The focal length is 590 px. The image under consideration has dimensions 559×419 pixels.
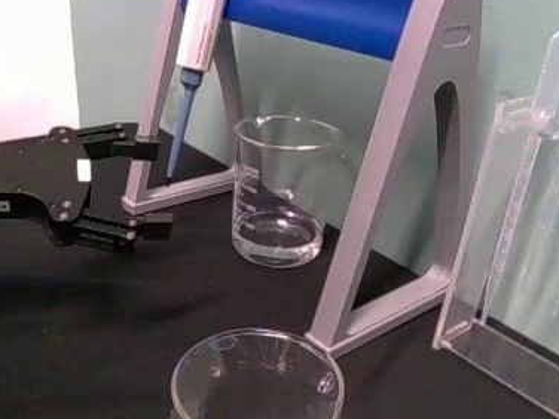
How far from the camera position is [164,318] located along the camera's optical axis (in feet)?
1.461

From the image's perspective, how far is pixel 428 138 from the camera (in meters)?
0.503

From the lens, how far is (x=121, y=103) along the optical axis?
94.6 centimetres

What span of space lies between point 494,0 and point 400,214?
0.641 ft

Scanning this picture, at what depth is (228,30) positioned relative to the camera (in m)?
0.578

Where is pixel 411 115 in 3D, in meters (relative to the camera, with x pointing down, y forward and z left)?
(-0.058, 0.377, -0.081)

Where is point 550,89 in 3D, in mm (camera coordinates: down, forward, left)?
(-70, 364, -160)

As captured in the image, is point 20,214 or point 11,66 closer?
point 20,214

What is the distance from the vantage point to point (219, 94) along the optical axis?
726 millimetres

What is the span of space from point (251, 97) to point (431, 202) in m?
0.262

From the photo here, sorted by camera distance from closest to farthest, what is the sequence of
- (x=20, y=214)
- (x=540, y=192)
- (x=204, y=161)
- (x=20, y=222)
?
(x=20, y=214)
(x=540, y=192)
(x=20, y=222)
(x=204, y=161)

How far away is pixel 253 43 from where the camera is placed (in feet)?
2.171

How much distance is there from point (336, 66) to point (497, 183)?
0.232 m

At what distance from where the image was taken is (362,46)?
40.4cm

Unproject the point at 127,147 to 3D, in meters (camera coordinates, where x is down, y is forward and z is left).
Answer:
(-0.044, 0.415, 0.110)

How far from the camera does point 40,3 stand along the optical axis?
0.975m

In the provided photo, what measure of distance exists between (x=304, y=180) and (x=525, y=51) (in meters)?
0.188

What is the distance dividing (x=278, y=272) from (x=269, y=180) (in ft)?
0.280

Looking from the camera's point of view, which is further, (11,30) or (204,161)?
(11,30)

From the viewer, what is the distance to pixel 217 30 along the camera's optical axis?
0.503 m

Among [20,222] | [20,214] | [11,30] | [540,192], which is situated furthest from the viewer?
[11,30]

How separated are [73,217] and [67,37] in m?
0.785

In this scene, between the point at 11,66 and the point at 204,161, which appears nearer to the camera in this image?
the point at 204,161
